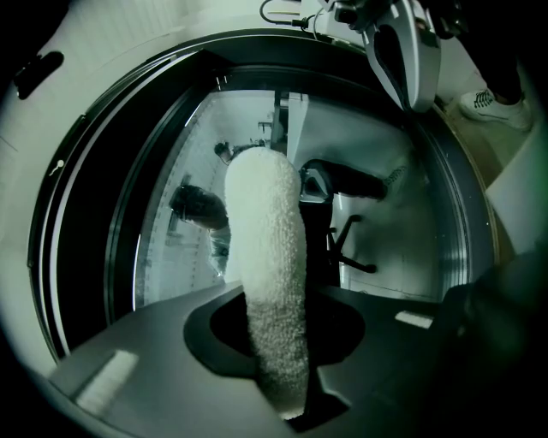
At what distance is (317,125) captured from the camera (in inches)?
18.52

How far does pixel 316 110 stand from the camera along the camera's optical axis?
16.19 inches

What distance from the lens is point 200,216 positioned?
50.3 centimetres

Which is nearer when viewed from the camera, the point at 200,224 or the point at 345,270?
the point at 200,224

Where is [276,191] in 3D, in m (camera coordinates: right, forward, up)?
(0.002, 0.082, 0.016)

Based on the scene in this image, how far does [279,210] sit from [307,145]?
62.9 cm

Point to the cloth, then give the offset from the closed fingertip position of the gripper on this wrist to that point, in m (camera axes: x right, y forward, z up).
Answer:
[266, 247], offset (-0.013, -0.037, 0.036)

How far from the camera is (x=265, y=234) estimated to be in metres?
0.07

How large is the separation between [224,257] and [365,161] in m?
0.82

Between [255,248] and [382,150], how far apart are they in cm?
73.8

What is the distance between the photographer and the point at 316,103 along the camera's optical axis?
15.13 inches

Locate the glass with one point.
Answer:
(386, 145)

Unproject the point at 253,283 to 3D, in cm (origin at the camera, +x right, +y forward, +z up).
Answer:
(-1.2, 6.9, -3.9)

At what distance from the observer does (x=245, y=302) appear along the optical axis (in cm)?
6.9

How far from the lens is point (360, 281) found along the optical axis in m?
0.70

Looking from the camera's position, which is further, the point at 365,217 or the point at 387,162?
the point at 365,217

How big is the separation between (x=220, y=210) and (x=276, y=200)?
0.52m

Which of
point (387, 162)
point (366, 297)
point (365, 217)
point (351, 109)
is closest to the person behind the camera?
point (366, 297)

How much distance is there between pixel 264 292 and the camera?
0.216 feet
